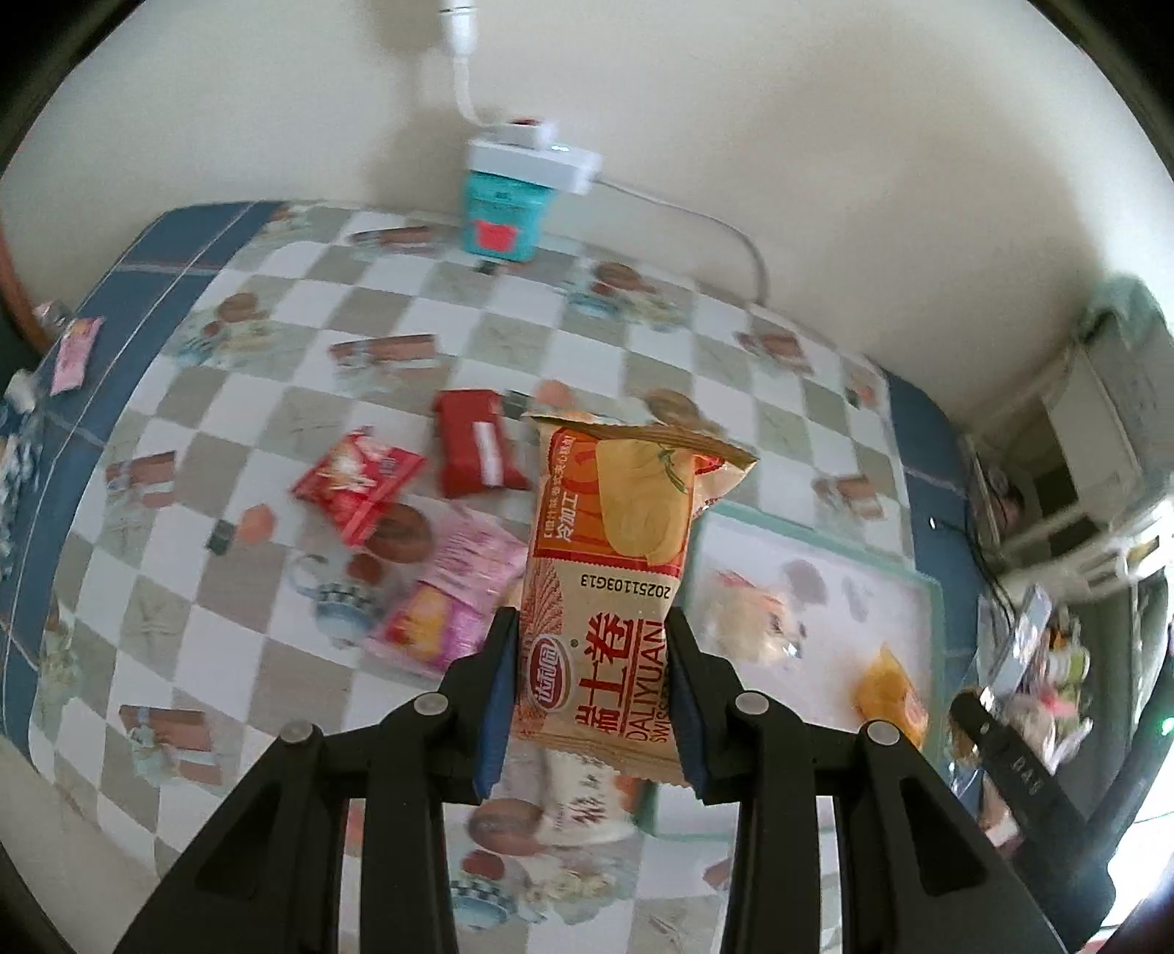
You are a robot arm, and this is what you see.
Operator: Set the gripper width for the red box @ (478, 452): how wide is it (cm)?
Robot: Just about 4.8 cm.
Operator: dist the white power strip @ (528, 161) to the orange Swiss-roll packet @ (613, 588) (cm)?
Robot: I get 38.9 cm.
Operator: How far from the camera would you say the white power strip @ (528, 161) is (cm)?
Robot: Its depth is about 31.2 cm.
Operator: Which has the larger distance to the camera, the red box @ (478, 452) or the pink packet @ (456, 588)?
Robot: The more distant is the red box.
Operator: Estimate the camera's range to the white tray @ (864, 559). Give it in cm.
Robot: Its depth is about 34.4 cm.
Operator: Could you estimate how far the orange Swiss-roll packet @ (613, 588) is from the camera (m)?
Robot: 0.101 m from the camera.
